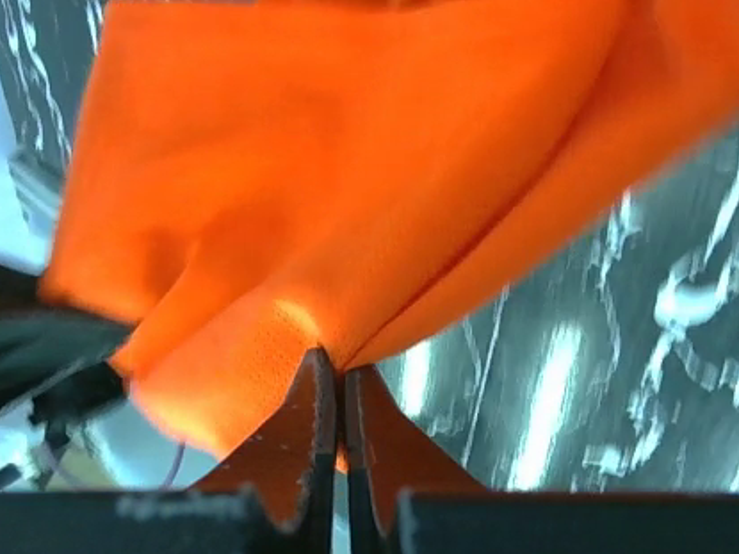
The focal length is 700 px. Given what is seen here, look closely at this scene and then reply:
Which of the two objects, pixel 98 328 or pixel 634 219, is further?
pixel 634 219

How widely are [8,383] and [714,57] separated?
0.852ft

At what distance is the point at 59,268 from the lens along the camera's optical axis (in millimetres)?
244

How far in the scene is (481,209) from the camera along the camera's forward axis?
0.178 m

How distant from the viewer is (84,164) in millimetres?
245

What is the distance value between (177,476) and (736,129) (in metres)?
0.723

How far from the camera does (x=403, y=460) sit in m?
0.087

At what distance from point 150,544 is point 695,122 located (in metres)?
0.202

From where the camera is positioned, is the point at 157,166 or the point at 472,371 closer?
the point at 157,166

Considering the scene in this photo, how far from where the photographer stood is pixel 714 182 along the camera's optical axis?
0.249 m

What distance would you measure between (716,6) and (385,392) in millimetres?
156

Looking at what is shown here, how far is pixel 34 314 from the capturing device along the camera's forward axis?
0.234 metres

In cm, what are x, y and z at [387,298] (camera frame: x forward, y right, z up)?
(16.4, 0.4, -0.5)

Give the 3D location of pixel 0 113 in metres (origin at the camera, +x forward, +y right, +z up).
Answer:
(0.725, -0.392, 0.174)

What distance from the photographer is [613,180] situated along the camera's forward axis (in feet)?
0.645

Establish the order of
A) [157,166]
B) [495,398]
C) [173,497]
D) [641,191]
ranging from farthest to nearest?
[495,398]
[641,191]
[157,166]
[173,497]

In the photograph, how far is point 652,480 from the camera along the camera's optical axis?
33.1cm

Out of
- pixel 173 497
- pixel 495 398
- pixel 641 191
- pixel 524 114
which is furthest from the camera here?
pixel 495 398

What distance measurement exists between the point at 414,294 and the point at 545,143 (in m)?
0.056

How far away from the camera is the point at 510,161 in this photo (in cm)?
18.2

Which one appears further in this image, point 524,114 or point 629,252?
point 629,252

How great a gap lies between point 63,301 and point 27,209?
62.8 cm

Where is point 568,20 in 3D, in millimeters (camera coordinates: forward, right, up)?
(196, 56, 72)
